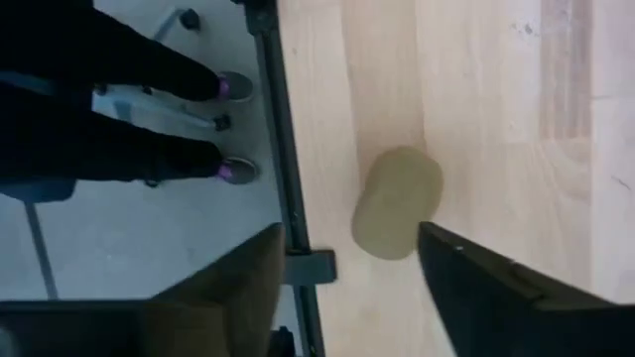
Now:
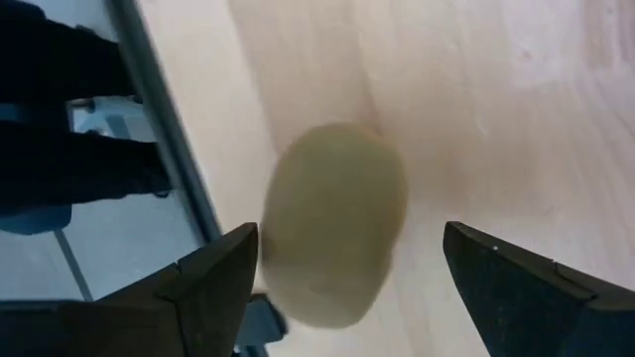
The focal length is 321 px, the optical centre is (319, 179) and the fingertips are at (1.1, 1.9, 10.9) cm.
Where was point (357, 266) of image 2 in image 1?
[407, 230]
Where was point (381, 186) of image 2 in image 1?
[427, 188]
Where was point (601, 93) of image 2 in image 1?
[544, 152]
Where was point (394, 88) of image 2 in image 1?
[437, 127]
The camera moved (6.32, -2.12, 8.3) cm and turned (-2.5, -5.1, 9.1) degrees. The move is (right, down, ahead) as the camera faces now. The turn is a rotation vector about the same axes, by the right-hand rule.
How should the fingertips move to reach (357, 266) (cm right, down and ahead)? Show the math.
In image 1: (407, 230)
Lens distortion: small
Corrected for the turn = (407, 230) rotated by (2.5, 5.1, -9.1) degrees = (444, 200)
Parallax in x = 444 − 357 = 87 px
Pixels from centre = 444 − 319 = 125 px
Depth = (focal length × move right − pixels from centre × move ahead) ÷ parallax = (321 × 6.32 − 125 × 8.3) ÷ 87 = (2028.72 − 1037.5) ÷ 87 = 991.22 ÷ 87 = 11.4 cm
Right of the camera = (x − centre x) × depth ÷ focal length = (357 − 319) × 11.4 ÷ 321 = 1.3 cm
Down from the camera = (y − centre y) × depth ÷ focal length = (266 − 179) × 11.4 ÷ 321 = 3.1 cm
Offset = (right, down, depth) − fingertips = (1.3, 3.1, 11.4) − (1.1, 1.9, 10.9) = (0.2, 1.2, 0.5) cm
Between the fingers? maybe
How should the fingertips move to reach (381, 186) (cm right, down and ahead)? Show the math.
In image 1: (427, 188)
Lens distortion: small
Corrected for the turn = (427, 188) rotated by (2.5, 5.1, -9.1) degrees = (459, 154)
Parallax in x = 459 − 381 = 78 px
Pixels from centre = 459 − 319 = 140 px
Depth = (focal length × move right − pixels from centre × move ahead) ÷ parallax = (321 × 6.32 − 140 × 8.3) ÷ 78 = (2028.72 − 1162) ÷ 78 = 866.72 ÷ 78 = 11.1 cm
Right of the camera = (x − centre x) × depth ÷ focal length = (381 − 319) × 11.1 ÷ 321 = 2.1 cm
Down from the camera = (y − centre y) × depth ÷ focal length = (186 − 179) × 11.1 ÷ 321 = 0.2 cm
Offset = (right, down, depth) − fingertips = (2.1, 0.2, 11.1) − (1.1, 1.9, 10.9) = (1.0, -1.7, 0.2) cm
Between the fingers? maybe
